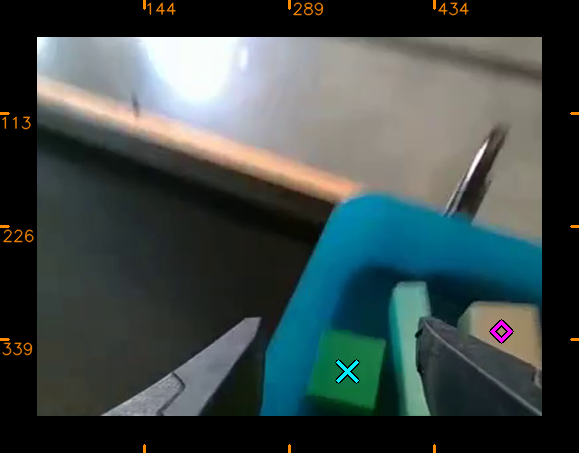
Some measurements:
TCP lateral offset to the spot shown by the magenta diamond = right by 7.6 centimetres
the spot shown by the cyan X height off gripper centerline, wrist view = down by 5.9 centimetres
